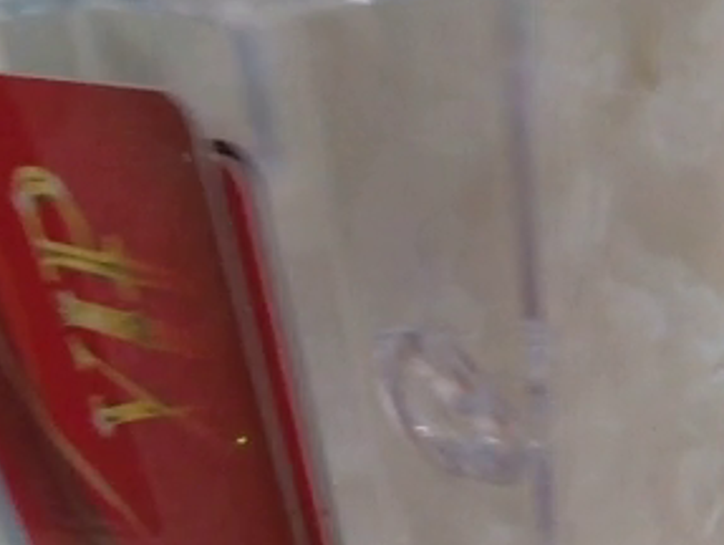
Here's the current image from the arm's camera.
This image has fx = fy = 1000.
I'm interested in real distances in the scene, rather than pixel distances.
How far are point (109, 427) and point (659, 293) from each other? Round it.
The real-world distance between point (109, 427) and point (659, 293) is approximately 17 cm.
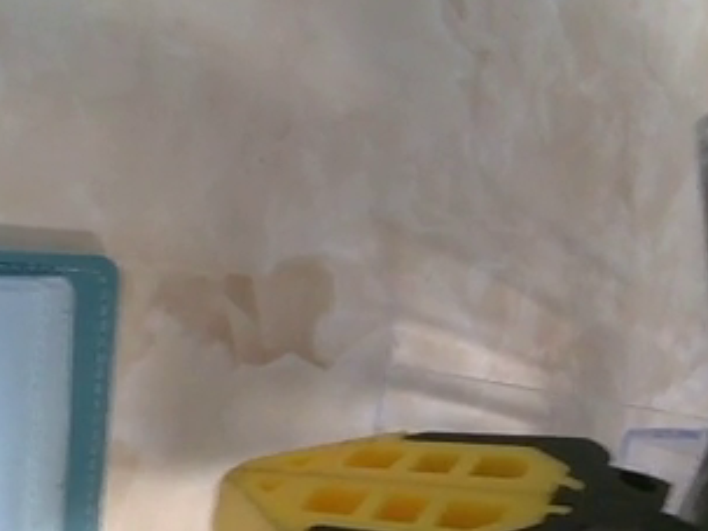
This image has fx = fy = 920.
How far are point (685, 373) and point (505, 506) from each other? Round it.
The real-world distance between point (685, 373) and point (505, 506) is approximately 37 cm.
